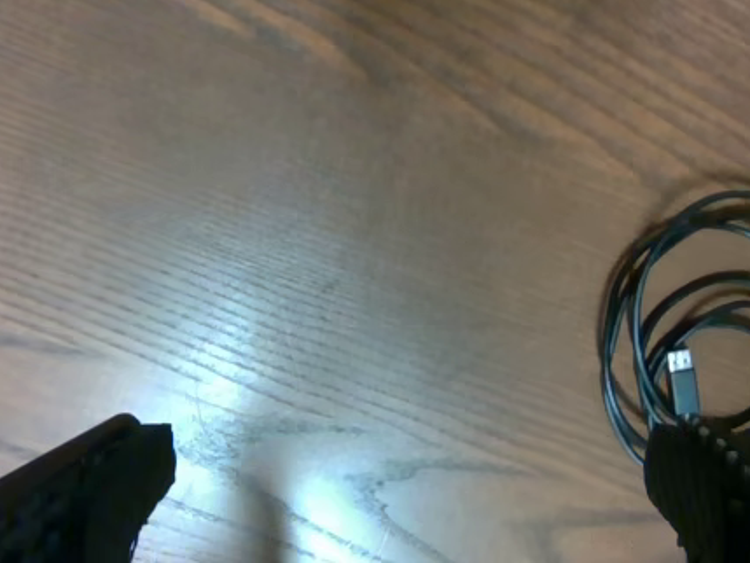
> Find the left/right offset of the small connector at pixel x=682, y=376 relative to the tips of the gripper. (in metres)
right: 0.157
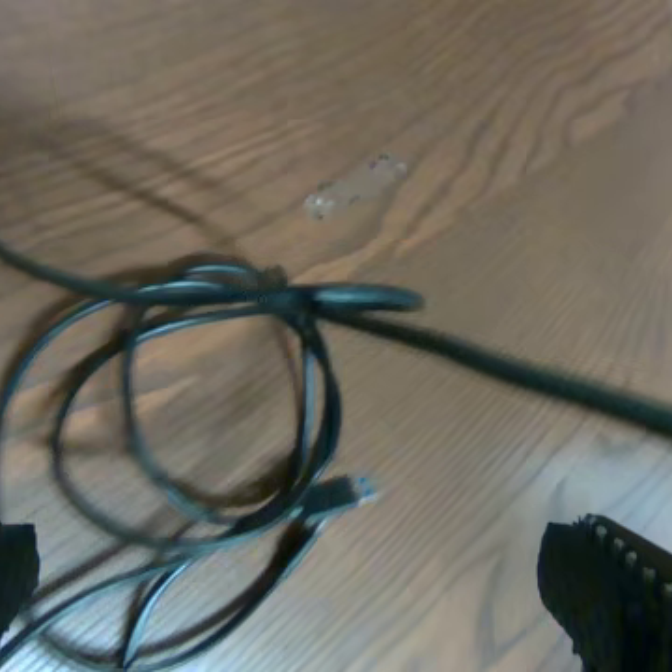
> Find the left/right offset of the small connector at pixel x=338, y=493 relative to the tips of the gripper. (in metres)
right: 0.023
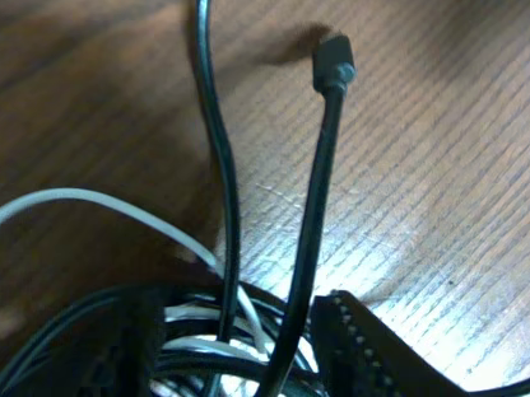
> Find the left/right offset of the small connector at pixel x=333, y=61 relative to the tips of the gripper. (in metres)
right: 0.027
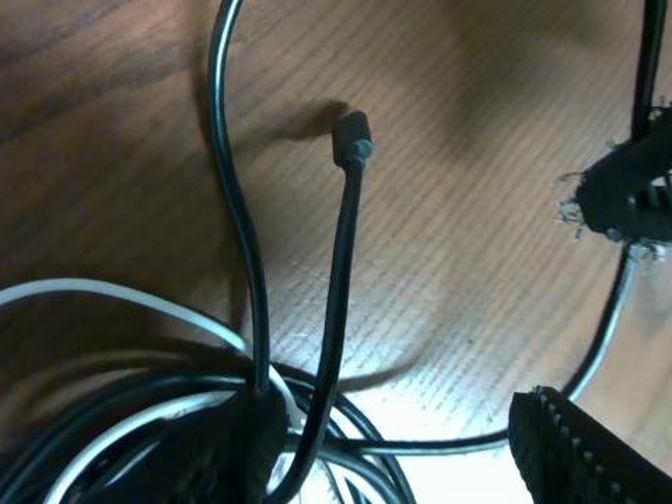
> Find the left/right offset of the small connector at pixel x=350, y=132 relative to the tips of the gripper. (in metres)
left: 0.014
